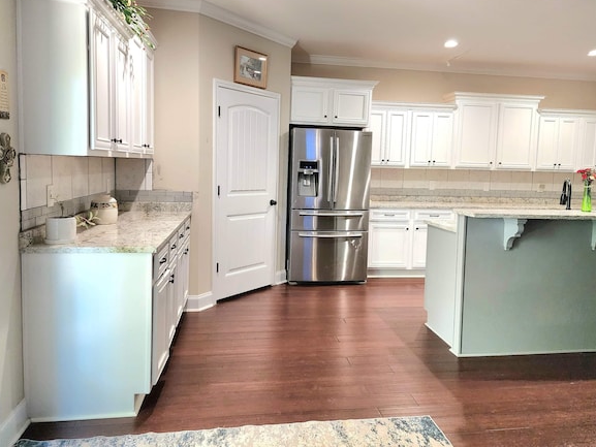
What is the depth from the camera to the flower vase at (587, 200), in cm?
287.9
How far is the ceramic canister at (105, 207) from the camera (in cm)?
270.7
